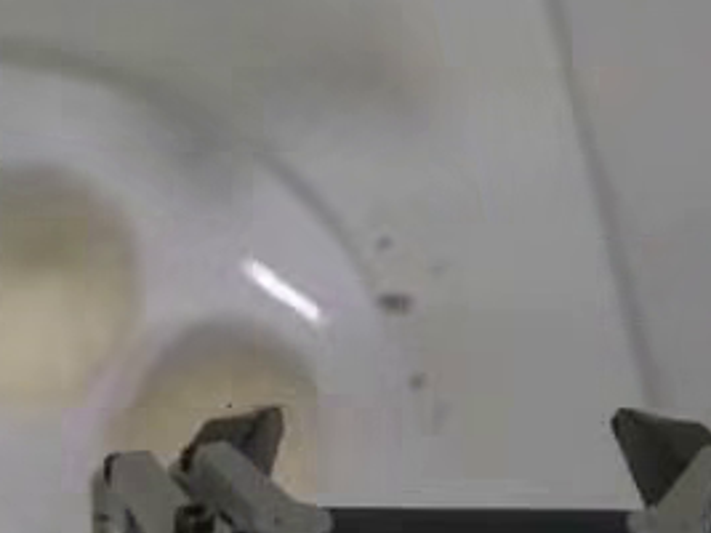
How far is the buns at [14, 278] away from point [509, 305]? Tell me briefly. The straight-line distance between the buns at [14, 278] and point [509, 305] is 0.222 metres.
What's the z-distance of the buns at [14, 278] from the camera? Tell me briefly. The buns at [14, 278] has a depth from the camera of 0.334 metres.
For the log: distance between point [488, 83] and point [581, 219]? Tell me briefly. The vector from point [488, 83] to point [581, 219] has a length of 0.086 metres.
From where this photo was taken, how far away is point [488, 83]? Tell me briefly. Measured from the camera, point [488, 83] is 0.441 metres away.
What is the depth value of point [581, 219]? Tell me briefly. The distance from the camera to point [581, 219] is 0.449 metres.
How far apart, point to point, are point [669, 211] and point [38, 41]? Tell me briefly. The vector from point [669, 211] to point [38, 41] has a length of 0.332 metres.
